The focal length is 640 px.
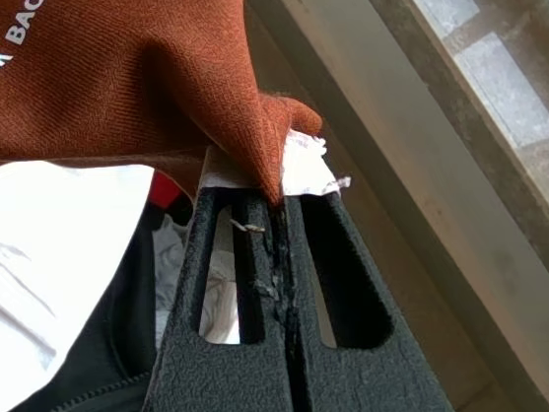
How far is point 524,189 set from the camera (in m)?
0.45

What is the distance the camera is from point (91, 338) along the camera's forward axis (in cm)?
34.0

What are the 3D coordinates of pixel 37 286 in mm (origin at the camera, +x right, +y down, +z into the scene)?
(-116, 39, 305)

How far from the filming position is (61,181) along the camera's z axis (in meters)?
0.30

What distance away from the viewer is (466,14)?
432 mm

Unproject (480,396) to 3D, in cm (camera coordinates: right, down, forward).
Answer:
(20.8, 19.4, 68.6)

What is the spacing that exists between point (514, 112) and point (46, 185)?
308mm

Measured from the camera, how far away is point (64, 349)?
0.31 m

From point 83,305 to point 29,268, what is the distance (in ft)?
0.11

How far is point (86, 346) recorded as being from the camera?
0.34 meters

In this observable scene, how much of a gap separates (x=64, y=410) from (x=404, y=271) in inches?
18.29

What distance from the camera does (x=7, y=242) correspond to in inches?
11.84

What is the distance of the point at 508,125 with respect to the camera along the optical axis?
439 millimetres

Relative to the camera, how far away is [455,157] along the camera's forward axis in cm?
50.5

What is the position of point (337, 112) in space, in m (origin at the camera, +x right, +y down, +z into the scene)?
(0.062, -0.096, 0.657)
